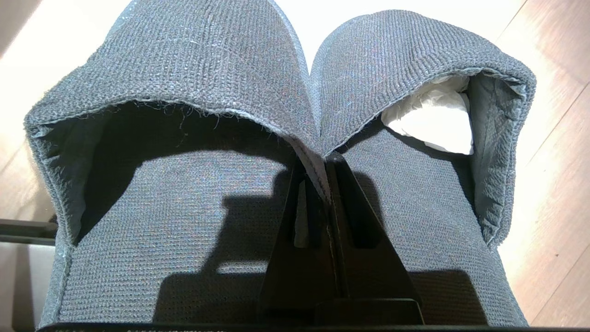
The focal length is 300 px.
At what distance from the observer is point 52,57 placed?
534 mm

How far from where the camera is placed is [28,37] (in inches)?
20.88

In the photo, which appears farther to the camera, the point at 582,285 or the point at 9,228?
the point at 582,285

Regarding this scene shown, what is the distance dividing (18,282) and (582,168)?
0.869 metres

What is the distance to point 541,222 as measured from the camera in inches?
21.53

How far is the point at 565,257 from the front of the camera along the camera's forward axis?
21.63 inches

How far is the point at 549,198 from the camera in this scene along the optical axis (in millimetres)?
546

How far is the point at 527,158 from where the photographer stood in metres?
0.542

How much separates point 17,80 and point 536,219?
99.2 centimetres

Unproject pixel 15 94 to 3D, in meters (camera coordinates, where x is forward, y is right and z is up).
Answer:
(0.534, -0.510, 0.129)

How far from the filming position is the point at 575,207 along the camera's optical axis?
1.796ft

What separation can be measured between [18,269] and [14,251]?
1.8 centimetres

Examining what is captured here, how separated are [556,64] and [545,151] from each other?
0.160 metres

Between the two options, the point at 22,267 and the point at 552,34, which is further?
the point at 552,34

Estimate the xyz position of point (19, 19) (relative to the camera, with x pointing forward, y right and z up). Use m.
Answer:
(0.528, -0.496, 0.262)

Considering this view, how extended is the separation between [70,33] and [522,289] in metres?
0.965

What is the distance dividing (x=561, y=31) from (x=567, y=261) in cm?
42.8

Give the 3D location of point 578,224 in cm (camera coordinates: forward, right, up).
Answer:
(54.8, 53.3, -11.1)

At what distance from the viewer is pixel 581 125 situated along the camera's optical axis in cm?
54.4

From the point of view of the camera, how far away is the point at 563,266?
0.550 metres
